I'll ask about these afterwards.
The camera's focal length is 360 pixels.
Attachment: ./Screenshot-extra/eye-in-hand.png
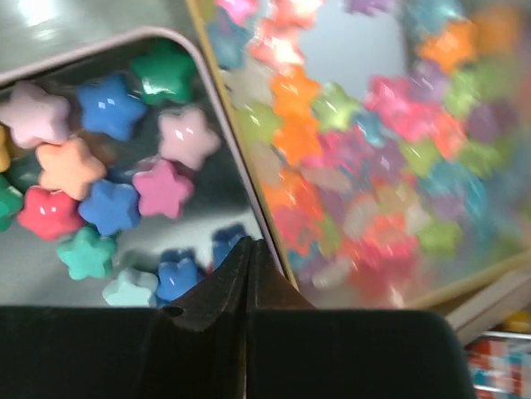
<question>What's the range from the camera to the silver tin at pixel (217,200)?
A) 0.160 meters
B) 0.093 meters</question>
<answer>A</answer>
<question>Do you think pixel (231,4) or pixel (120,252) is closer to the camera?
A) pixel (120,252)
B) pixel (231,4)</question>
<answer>B</answer>
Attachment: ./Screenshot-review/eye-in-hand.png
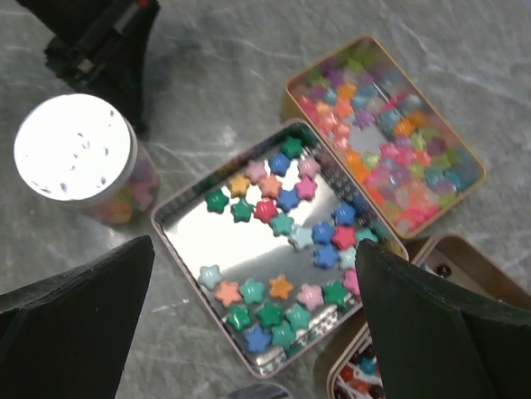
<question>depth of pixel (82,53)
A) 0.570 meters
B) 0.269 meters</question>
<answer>B</answer>
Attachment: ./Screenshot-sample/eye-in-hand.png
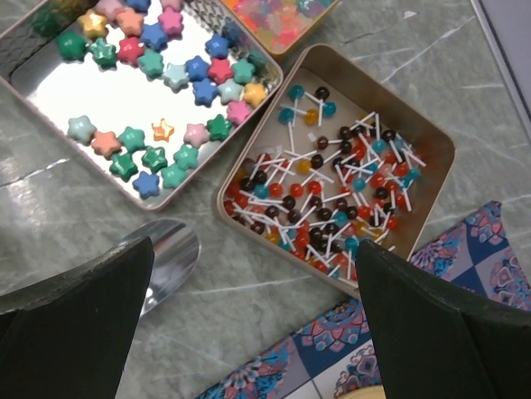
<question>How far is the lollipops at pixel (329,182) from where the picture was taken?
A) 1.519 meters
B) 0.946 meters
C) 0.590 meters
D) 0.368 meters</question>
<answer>D</answer>
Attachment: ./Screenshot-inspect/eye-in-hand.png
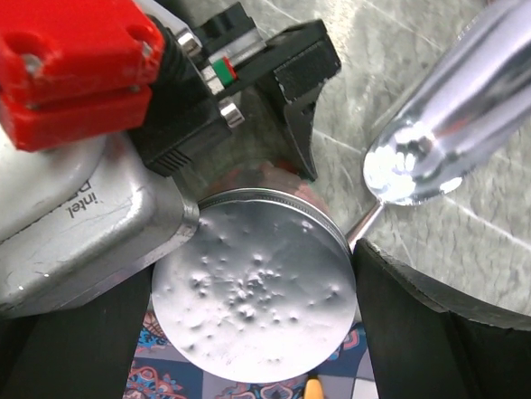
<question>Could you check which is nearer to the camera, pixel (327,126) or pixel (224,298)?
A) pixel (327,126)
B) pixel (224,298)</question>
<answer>B</answer>
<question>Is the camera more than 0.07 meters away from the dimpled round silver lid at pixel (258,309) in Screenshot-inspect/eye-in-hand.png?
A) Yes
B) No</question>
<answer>A</answer>
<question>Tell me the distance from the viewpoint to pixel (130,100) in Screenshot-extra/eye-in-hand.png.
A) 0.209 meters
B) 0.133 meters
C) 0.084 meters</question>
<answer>B</answer>
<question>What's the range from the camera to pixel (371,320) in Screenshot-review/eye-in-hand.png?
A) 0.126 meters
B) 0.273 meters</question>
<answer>A</answer>
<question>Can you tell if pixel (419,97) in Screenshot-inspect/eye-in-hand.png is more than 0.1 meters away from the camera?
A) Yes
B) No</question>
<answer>A</answer>
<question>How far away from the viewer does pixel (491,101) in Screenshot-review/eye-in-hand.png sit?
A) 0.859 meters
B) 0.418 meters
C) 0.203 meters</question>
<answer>B</answer>
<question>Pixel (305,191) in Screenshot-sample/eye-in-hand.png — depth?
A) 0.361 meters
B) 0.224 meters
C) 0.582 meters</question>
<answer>A</answer>
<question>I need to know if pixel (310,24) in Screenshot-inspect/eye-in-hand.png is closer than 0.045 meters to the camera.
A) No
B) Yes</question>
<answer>A</answer>
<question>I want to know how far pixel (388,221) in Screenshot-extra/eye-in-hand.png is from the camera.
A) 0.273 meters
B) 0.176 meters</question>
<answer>B</answer>
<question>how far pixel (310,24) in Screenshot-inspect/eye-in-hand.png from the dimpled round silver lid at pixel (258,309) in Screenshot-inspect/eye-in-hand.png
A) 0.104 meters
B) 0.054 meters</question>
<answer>A</answer>
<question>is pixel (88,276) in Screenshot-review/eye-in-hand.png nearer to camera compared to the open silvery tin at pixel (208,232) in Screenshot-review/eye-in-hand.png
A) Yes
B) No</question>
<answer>A</answer>
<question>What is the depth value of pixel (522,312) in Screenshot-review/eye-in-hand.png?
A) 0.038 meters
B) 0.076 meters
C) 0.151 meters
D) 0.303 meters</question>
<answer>B</answer>
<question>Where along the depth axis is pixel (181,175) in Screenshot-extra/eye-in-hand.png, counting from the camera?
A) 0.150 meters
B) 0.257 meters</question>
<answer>A</answer>
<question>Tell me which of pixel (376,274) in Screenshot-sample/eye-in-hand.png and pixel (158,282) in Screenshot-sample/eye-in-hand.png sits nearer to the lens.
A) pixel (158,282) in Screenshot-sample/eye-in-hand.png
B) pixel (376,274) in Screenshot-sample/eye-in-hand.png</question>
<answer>B</answer>
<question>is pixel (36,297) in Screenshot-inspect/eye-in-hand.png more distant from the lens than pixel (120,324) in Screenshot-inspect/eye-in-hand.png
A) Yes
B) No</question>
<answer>B</answer>
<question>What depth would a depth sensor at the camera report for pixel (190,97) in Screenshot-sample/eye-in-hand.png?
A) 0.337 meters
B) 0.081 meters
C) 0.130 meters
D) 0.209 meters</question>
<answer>A</answer>
